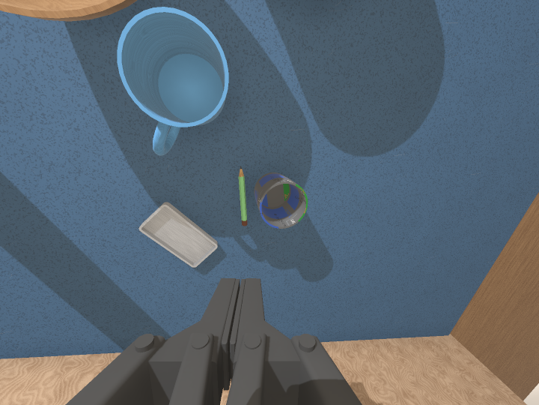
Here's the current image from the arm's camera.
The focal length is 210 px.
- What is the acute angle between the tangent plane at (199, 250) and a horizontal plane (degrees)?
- 0°
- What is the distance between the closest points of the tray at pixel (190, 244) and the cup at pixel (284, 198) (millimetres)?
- 91 mm
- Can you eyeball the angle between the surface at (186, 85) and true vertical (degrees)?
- 90°
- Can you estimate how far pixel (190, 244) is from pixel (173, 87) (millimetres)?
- 217 mm
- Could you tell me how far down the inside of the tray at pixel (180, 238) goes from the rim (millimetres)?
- 8 mm
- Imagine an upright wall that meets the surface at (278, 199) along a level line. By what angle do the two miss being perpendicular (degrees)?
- 0°
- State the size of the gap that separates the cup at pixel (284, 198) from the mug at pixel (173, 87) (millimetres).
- 98 mm
